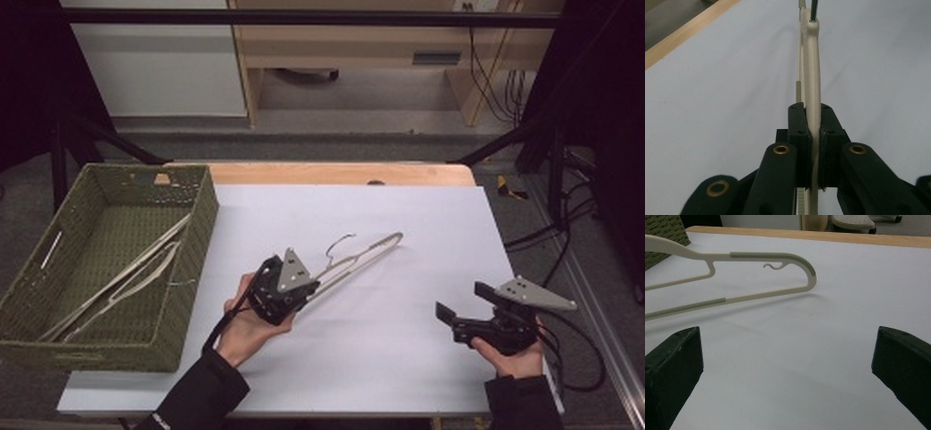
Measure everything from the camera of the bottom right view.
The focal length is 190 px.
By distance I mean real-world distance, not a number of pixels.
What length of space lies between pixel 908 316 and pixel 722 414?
0.239 meters

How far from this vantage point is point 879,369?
91 mm

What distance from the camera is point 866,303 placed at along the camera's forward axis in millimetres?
272

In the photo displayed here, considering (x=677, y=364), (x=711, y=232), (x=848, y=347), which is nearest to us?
(x=677, y=364)

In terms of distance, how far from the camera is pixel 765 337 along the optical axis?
9.65 inches

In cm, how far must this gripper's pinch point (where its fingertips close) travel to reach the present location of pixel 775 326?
14.6

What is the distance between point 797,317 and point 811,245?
21.6 centimetres

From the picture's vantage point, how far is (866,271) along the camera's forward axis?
326mm

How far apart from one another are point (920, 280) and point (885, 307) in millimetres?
80

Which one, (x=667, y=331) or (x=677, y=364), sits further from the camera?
(x=667, y=331)

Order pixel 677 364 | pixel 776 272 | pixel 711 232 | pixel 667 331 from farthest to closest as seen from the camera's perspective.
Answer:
pixel 711 232 > pixel 776 272 > pixel 667 331 > pixel 677 364

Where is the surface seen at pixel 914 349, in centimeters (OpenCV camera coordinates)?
(4.4, 1.0, 7.3)

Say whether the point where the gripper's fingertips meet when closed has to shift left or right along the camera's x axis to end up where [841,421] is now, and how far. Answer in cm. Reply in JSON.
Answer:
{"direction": "right", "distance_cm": 4.7}

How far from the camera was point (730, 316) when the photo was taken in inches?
11.06

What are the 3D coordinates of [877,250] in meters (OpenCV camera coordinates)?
(0.162, -0.131, 0.368)

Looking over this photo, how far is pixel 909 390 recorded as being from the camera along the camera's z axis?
7.6cm

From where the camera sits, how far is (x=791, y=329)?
0.826 feet

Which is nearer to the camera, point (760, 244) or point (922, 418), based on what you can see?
point (922, 418)

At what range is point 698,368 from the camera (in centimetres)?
8.7

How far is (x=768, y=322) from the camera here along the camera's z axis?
0.265 meters

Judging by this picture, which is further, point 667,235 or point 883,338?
point 667,235

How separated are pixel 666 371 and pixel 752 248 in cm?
41.9

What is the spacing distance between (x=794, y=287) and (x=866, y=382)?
0.588ft

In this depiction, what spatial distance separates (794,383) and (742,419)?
6.0 cm

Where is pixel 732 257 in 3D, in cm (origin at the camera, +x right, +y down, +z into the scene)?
(-7.2, -8.4, 24.7)

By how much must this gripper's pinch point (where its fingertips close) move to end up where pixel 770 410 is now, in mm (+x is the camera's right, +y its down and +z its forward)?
(-15, 76, 69)

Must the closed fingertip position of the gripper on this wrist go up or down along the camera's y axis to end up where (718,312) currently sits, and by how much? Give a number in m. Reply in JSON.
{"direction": "up", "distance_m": 0.022}
